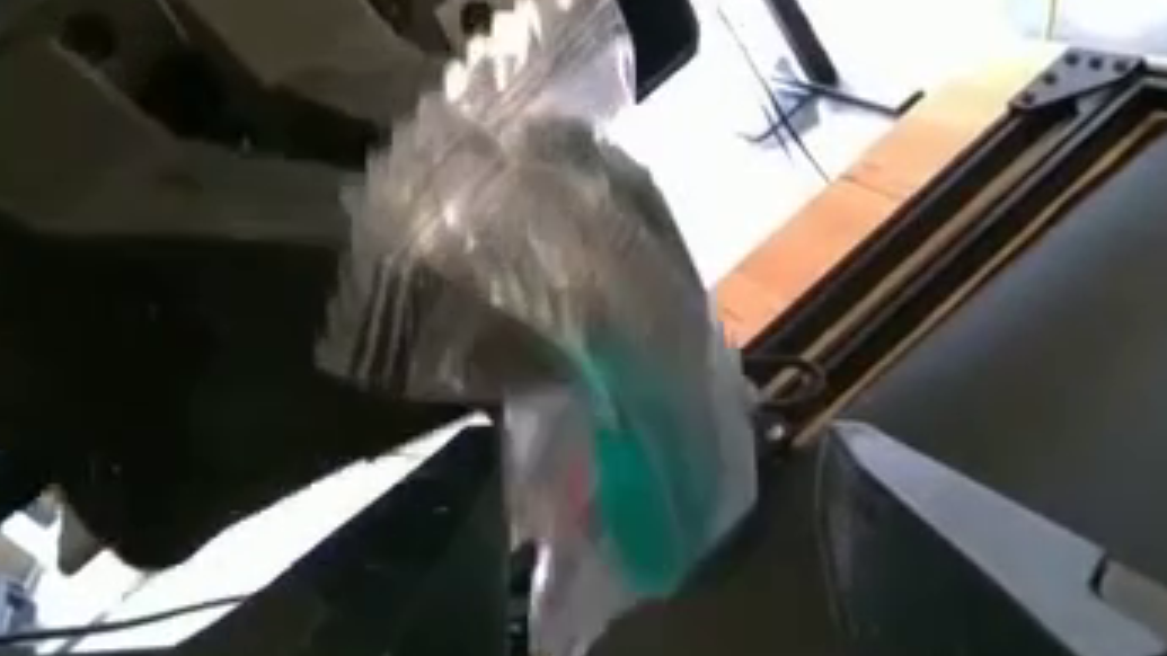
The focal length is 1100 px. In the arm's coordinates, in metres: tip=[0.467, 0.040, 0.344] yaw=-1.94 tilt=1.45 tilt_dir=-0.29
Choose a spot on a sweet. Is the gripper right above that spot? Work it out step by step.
Sweet: at (556, 333)
Going straight down, the gripper lands at: (683, 471)
Gap right in the image ~ 0.005 m (as if seen from straight overhead; perspective puts the point's pixel left of the landing spot)
Gap up in the image ~ -0.015 m (as if seen from straight overhead; perspective puts the point's pixel above the landing spot)
Image right, in the arm's axes = (cos(yaw), sin(yaw)) = (cos(-1.94), sin(-1.94)) = (-0.361, -0.933)
Image up, in the arm's axes = (-sin(yaw), cos(yaw)) = (0.933, -0.361)
Move = gap right * image right + gap up * image up = 0.005 * (-0.361, -0.933) + (-0.015) * (0.933, -0.361) = (-0.016, 0.001) m
New position = tip + move = (0.467, 0.040) + (-0.016, 0.001) = (0.451, 0.041) m
Length of the move = sqrt((-0.016)**2 + 0.001**2) = 0.016 m
Lined up (within 0.02 m)? 0.016 < 0.02, so yes
